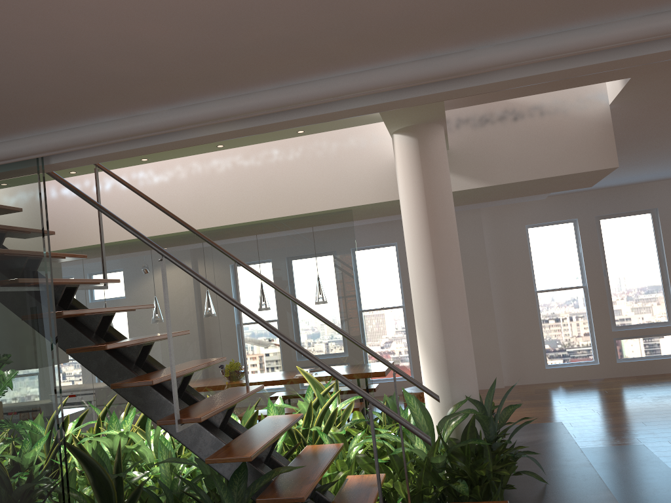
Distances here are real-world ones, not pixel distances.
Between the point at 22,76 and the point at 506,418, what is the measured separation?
10.3 feet

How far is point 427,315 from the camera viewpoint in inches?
135

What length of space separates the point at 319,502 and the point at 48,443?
120cm

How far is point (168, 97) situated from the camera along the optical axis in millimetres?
1989

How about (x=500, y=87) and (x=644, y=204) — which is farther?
(x=644, y=204)

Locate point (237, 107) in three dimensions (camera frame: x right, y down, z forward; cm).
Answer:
(-34, -50, 201)

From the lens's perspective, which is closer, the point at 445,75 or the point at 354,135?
the point at 445,75

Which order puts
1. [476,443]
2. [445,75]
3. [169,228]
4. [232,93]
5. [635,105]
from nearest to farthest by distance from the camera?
1. [445,75]
2. [232,93]
3. [476,443]
4. [635,105]
5. [169,228]

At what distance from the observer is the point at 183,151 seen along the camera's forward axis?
396 cm

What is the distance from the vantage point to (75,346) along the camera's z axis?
2.78 meters

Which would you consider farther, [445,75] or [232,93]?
[232,93]

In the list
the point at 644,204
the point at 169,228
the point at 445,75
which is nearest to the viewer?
the point at 445,75

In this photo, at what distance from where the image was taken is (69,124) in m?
2.14

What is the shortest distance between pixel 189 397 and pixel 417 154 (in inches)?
73.9

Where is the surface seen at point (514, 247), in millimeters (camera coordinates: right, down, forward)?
(2669, -64, 8685)

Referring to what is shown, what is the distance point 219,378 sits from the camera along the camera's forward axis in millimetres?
4701

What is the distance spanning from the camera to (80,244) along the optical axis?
4.87 meters

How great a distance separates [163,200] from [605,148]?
336 cm

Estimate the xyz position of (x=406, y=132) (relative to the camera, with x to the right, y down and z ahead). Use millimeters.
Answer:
(429, -718, 3509)

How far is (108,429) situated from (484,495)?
2362 mm

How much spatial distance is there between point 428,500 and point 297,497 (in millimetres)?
1054

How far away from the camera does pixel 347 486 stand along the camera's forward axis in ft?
9.21

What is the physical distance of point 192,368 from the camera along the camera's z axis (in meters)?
2.77
